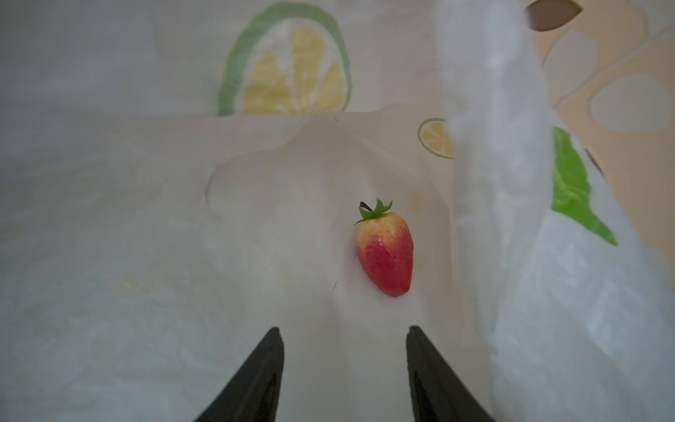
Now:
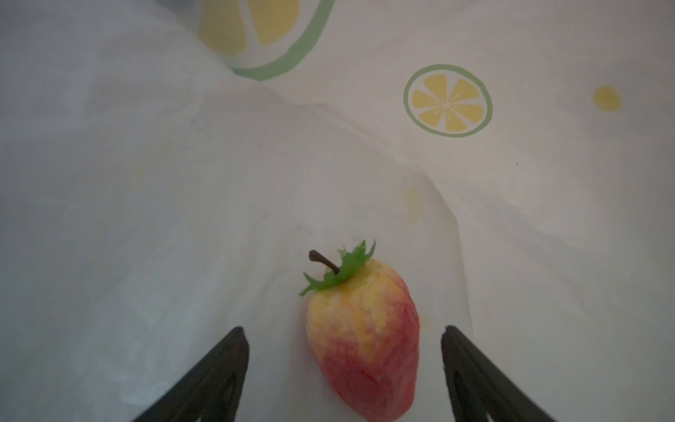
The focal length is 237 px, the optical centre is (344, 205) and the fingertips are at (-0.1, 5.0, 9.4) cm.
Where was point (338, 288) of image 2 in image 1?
[373, 218]
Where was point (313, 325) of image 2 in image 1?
[361, 232]
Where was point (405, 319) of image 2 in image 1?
[405, 236]
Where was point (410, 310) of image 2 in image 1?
[408, 234]
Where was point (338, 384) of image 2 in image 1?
[372, 261]
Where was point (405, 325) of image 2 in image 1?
[405, 238]
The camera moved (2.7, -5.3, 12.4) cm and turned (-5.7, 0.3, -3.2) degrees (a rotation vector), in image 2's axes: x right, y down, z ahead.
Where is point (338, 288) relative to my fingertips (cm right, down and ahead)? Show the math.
Same point in image 1: (373, 218)
Lens distortion: small
With the camera's turn undone = (373, 218) rotated by (5.7, -0.3, 3.2) degrees = (372, 196)
Disparity in y = 196 - 288 = -92 px
Pixels from centre = 196 - 205 = -9 px
Depth = (focal length * move down - pixels from centre * move ahead) / disparity = (237 * (-5.3) - (-9) * 12.4) / (-92) = (-1256.1 - (-111.6)) / (-92) = -1144.5 / (-92) = 12.4 cm
Right of the camera ≈ -0.4 cm
Down from the camera ≈ 4.1 cm
Offset = (right, down, depth) - fingertips = (-0.4, 4.1, 12.4) - (-0.1, 5.0, 9.4) = (-0.3, -0.9, 3.0) cm
If I closed now, would that point be between the fingertips? no
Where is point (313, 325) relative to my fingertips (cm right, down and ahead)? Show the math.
Same point in image 1: (361, 232)
Lens distortion: small
With the camera's turn undone = (361, 232) rotated by (5.7, -0.3, 3.2) degrees = (359, 209)
Disparity in y = 209 - 325 = -116 px
Pixels from centre = 209 - 205 = 4 px
Depth = (focal length * move down - pixels from centre * move ahead) / disparity = (237 * (-5.3) - 4 * 12.4) / (-116) = (-1256.1 - 49.6) / (-116) = -1305.7 / (-116) = 11.3 cm
Right of the camera ≈ -1.5 cm
Down from the camera ≈ 5.4 cm
Offset = (right, down, depth) - fingertips = (-1.5, 5.4, 11.3) - (-0.1, 5.0, 9.4) = (-1.4, 0.4, 1.9) cm
If I closed now, would that point be between the fingertips? no
